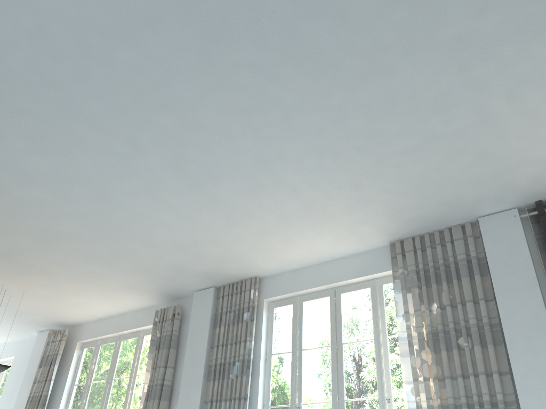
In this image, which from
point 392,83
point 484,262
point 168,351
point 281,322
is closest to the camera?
point 392,83

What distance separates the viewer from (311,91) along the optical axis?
3551mm

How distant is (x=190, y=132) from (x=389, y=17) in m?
1.84

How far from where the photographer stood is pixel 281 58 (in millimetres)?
3313

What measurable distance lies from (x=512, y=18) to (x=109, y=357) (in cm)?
718

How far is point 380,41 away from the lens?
3156 mm

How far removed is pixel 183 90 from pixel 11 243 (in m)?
3.66

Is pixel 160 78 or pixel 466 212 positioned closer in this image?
pixel 160 78

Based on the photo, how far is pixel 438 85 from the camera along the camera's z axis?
3.45 m

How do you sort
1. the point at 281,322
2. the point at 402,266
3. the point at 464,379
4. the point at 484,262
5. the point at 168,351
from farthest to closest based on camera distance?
1. the point at 168,351
2. the point at 281,322
3. the point at 402,266
4. the point at 484,262
5. the point at 464,379

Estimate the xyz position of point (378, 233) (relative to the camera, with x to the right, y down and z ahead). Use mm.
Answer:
(1170, 256, 5252)

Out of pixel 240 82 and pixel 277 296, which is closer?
pixel 240 82

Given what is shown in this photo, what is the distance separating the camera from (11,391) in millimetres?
8613

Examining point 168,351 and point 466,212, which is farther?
point 168,351

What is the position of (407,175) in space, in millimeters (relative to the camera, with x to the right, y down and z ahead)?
(1240, -323, 4354)

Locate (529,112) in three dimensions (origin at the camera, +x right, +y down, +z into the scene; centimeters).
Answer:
(197, -75, 363)

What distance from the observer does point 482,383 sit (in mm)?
4132

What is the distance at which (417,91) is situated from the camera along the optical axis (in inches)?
138

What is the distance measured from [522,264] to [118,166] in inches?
153

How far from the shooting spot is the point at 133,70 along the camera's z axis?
3458 mm

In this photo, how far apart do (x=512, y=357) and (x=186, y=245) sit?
3.60 meters

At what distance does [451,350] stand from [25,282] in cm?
581

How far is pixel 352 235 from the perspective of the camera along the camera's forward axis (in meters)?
5.32
